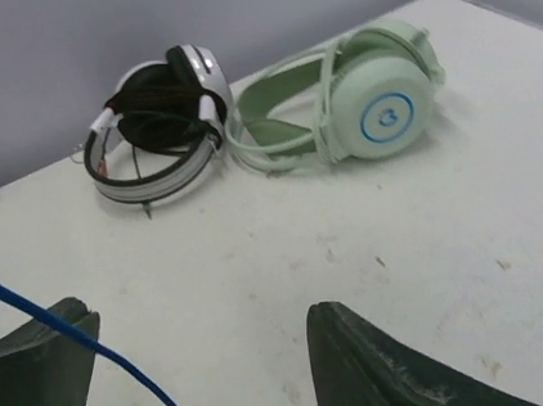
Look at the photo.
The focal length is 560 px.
Query: Horizontally, relative to the black headphones, is the mint green headset left or right in the picture?
Result: right
Query: I'm curious, is the black headphones wider than 35 cm? (yes/no)
Result: no
